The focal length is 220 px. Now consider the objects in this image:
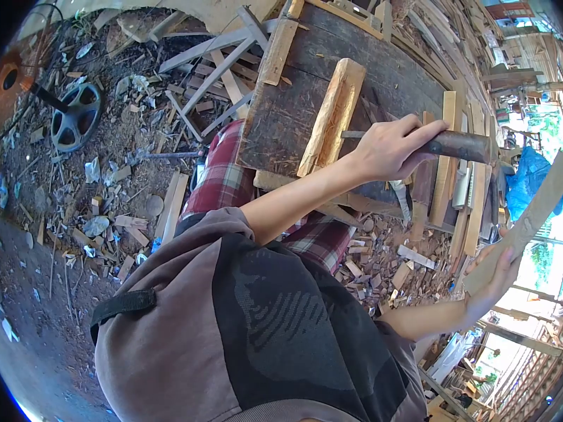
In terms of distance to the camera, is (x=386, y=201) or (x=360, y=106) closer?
(x=360, y=106)

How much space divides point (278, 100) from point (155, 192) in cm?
82.1

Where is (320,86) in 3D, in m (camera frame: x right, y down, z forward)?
(0.070, -0.233, 0.350)

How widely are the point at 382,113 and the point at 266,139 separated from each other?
263 mm

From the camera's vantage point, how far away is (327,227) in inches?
24.17

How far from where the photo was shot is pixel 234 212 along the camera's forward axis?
1.039 feet

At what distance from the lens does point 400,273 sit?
1.46 meters

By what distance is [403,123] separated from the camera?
214mm

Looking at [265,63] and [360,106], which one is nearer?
[265,63]

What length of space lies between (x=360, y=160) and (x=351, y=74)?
0.625ft

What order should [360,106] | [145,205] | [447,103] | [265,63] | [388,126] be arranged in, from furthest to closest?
[145,205] > [447,103] > [360,106] > [265,63] > [388,126]

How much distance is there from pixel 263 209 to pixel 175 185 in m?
0.78

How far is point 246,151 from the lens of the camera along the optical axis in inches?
13.38

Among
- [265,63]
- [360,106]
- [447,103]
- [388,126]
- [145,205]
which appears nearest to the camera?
[388,126]

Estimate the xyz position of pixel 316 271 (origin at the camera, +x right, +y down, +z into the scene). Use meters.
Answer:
(0.056, 0.097, 0.332)

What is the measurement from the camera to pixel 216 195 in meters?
0.47

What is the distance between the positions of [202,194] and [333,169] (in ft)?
1.00

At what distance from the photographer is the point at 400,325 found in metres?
0.31

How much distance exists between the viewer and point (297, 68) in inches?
13.10

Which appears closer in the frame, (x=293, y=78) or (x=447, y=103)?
(x=293, y=78)

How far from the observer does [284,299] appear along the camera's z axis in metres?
0.20

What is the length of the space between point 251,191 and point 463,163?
640mm

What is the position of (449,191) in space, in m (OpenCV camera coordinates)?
(0.461, -0.056, 0.462)
